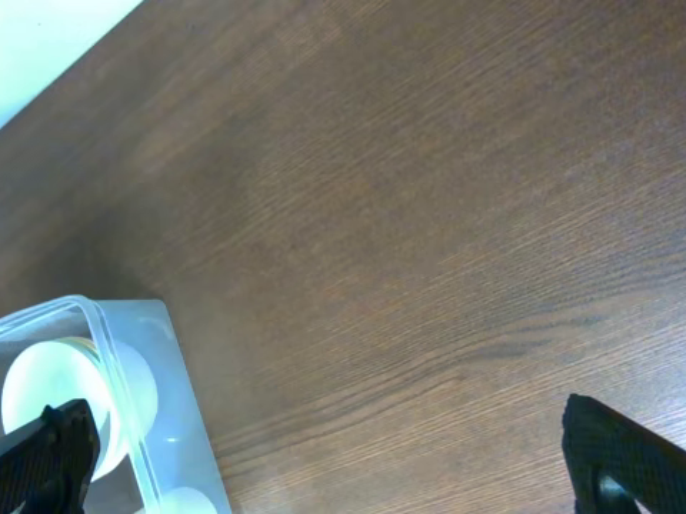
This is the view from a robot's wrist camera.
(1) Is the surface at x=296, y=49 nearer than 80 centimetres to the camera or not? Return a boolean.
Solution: true
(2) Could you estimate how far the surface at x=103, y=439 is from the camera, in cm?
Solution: 35.0 centimetres
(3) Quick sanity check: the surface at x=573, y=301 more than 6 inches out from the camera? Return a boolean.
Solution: true
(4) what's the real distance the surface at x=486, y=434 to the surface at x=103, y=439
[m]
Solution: 0.289 metres
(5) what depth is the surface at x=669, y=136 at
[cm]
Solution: 30.2 centimetres
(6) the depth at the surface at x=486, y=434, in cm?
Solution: 33.4 centimetres
